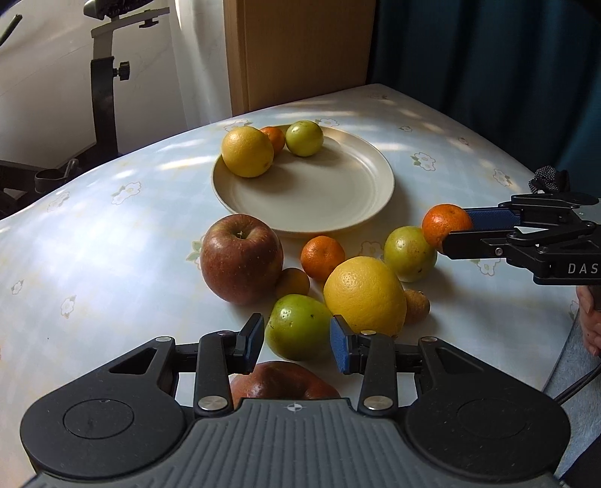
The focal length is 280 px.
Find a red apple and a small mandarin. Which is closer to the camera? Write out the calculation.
Red apple: at (240, 258), depth ≈ 18.3 cm
Small mandarin: at (275, 137), depth ≈ 32.1 cm
Compare the depths: 18.3 < 32.1
Answer: red apple
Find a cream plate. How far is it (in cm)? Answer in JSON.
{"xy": [331, 195], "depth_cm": 29.8}
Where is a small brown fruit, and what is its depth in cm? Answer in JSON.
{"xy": [416, 306], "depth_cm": 19.7}
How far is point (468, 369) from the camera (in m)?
0.072
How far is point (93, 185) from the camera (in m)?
0.325
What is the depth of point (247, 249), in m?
0.185
